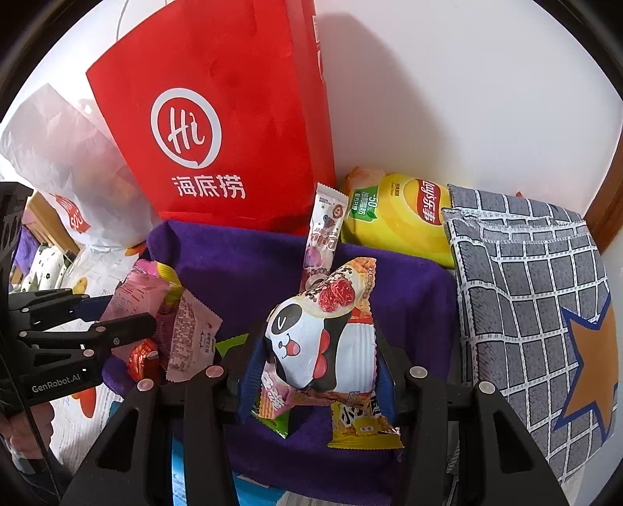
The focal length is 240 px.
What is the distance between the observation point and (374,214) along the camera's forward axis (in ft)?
0.754

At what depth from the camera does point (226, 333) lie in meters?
0.211

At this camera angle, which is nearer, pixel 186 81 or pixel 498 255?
pixel 186 81

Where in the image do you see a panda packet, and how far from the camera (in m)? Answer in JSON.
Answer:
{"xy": [315, 343], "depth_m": 0.089}

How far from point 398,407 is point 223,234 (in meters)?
0.240

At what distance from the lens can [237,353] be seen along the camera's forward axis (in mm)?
86

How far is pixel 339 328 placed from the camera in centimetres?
9.1

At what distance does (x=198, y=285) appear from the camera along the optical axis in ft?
0.805

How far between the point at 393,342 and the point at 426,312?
3.8cm

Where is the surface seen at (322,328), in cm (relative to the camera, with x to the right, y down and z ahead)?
(0.2, 2.5, 9.1)

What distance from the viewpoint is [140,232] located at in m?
0.286

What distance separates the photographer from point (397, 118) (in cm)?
22.1

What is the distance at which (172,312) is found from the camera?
176 mm

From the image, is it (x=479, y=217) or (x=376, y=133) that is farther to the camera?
(x=376, y=133)

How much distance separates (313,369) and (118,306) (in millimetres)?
154

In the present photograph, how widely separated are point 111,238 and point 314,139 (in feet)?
1.081

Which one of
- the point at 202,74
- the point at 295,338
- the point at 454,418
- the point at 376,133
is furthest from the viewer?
the point at 376,133

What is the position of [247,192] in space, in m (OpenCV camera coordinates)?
(-0.062, -0.066, 0.206)

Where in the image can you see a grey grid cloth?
(537, 296)

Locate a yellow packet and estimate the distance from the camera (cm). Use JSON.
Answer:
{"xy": [362, 424], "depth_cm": 12.1}
